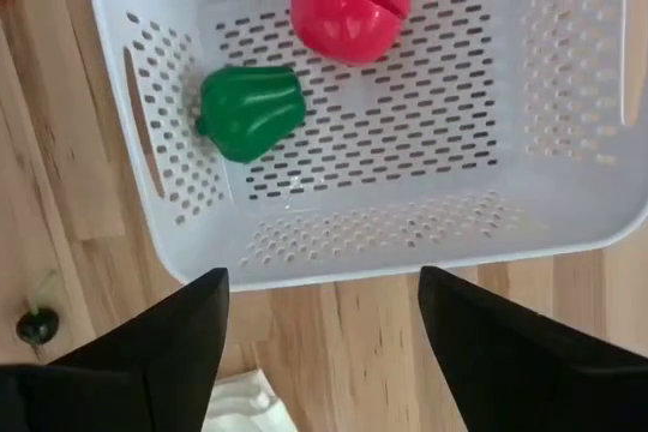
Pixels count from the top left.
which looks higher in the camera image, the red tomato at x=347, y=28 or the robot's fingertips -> the red tomato at x=347, y=28
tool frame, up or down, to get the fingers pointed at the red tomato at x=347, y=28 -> up
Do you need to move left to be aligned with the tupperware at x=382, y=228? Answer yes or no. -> no
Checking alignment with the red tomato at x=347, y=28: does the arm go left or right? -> right
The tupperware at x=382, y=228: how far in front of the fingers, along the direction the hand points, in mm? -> 90 millimetres
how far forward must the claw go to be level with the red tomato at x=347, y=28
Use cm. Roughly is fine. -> 10 centimetres
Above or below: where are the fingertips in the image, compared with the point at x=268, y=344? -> above
